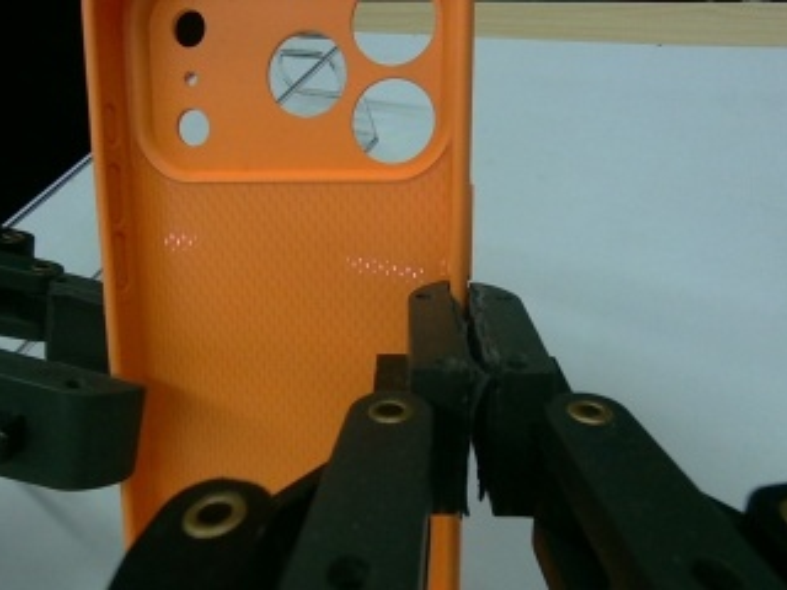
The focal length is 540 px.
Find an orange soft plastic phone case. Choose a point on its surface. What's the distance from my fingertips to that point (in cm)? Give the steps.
Where the fingertips would meet: at (457, 325), depth ≈ 11.2 cm
Orange soft plastic phone case: at (279, 229), depth ≈ 9.9 cm
Forward = object depth - fingertip depth = 9.9 - 11.2 = -1.3 cm
Right of the fingertips ≈ -3.4 cm
Down from the fingertips ≈ -1.8 cm
Distance = sqrt(forward^2 + right^2 + down^2) = sqrt((-1.3)^2 + (-3.4)^2 + (-1.8)^2) = 4.1 cm
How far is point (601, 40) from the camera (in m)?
0.412
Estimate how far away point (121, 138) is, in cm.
10.0
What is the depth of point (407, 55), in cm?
43.4
